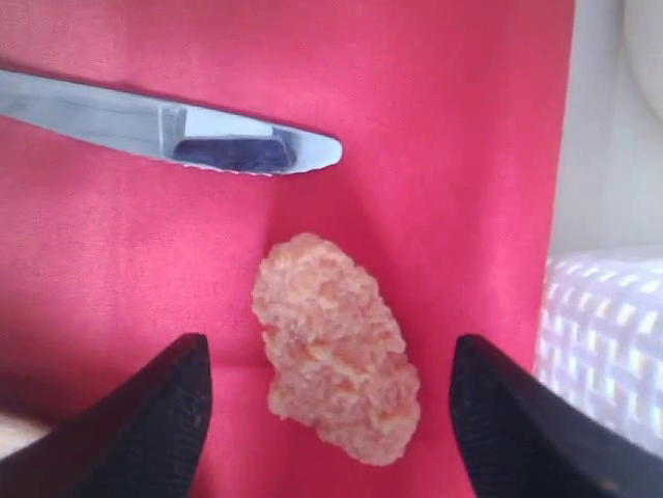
**What depth would a depth sensor at the camera report for the crumbly breaded morsel at (333, 347)?**
approximately 0.14 m

